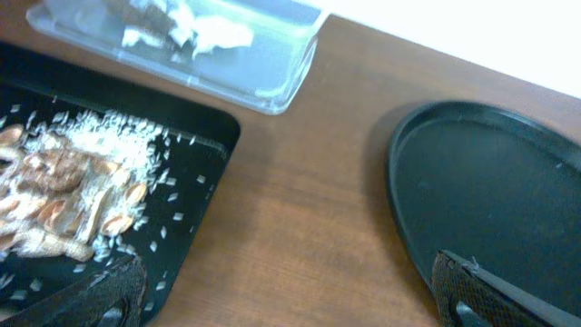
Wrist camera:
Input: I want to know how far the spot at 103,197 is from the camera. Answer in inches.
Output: 9.0 inches
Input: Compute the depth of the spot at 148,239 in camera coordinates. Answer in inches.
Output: 8.7 inches
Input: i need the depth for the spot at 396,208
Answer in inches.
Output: 10.8 inches
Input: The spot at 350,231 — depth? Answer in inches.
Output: 10.6 inches
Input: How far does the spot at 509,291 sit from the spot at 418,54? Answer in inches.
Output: 20.9 inches
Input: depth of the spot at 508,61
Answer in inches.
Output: 20.9 inches
